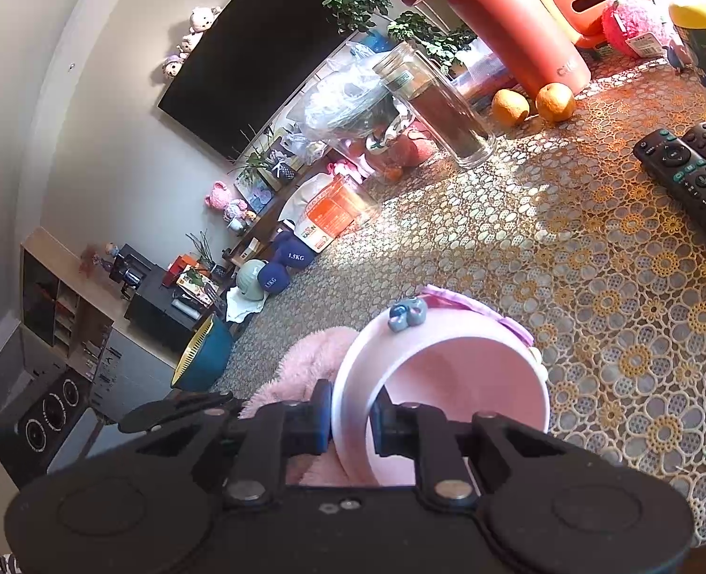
**Question:** I'd like the distance from the camera to the surface at (81, 173). I need it in metres.
**Answer:** 2.18 metres

**Question:** How far away from the viewer does the desk @ (594, 277) sit (metres)?
**Answer:** 0.20 metres

**Question:** depth of the surface at (558, 136)
I need it in metres.
**Answer:** 0.31 metres

**Question:** what depth is the surface at (97, 231) at
I need it in metres.
**Answer:** 2.53 metres

**Question:** Range to the surface at (151, 171) (metres)?
**Answer:** 2.21 metres

**Question:** please estimate depth for the surface at (147, 333)
I need it in metres.
**Answer:** 2.87 metres

